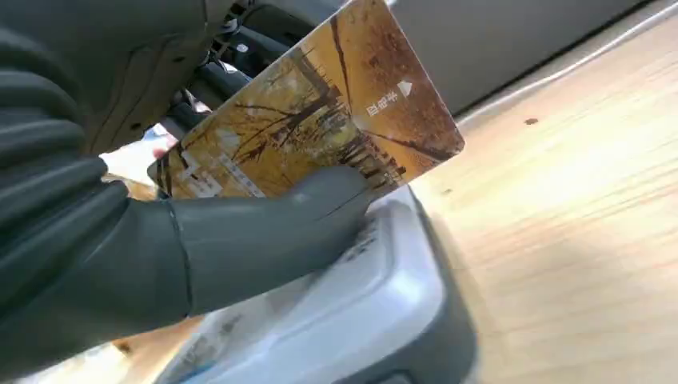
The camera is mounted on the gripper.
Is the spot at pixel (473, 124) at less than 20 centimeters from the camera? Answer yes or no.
No
